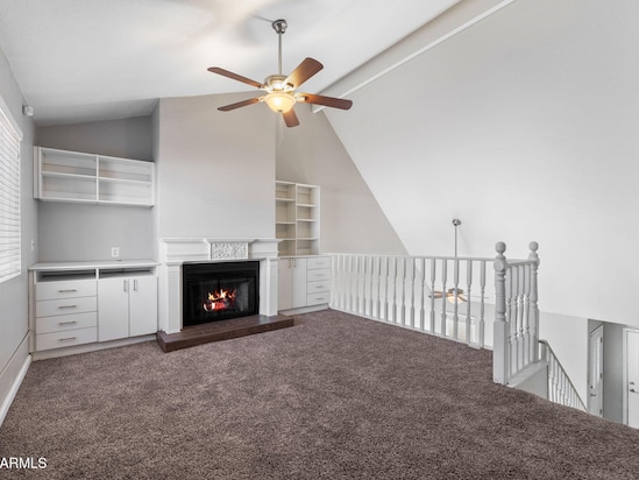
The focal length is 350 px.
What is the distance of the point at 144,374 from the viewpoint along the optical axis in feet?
9.90

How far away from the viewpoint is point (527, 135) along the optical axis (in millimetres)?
3980

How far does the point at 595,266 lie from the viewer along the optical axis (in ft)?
15.2

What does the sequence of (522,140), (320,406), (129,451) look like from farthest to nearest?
(522,140)
(320,406)
(129,451)

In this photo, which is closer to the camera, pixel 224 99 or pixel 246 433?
pixel 246 433

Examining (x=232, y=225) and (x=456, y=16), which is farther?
(x=232, y=225)

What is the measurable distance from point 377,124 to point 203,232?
3127 millimetres

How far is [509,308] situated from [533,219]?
262cm

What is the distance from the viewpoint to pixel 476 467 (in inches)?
65.3

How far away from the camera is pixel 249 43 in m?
3.18

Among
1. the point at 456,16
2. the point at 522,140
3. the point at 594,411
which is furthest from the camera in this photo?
the point at 594,411

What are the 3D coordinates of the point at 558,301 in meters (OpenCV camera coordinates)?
(3.80, 0.97, 5.46)

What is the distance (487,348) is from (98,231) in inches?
178

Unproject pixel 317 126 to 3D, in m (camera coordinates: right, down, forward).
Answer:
(-0.03, -2.03, 6.29)

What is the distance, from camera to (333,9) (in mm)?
2884

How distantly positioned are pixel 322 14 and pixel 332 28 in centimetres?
31

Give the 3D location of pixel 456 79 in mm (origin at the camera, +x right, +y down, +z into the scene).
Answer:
(1618, -1882, 4062)

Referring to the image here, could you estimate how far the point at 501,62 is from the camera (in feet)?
11.8

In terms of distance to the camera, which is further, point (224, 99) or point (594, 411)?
point (594, 411)

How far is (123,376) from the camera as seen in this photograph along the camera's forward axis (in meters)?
2.97

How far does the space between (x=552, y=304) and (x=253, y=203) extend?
4987 mm

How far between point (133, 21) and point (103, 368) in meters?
2.77

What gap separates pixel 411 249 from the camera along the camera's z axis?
23.5ft
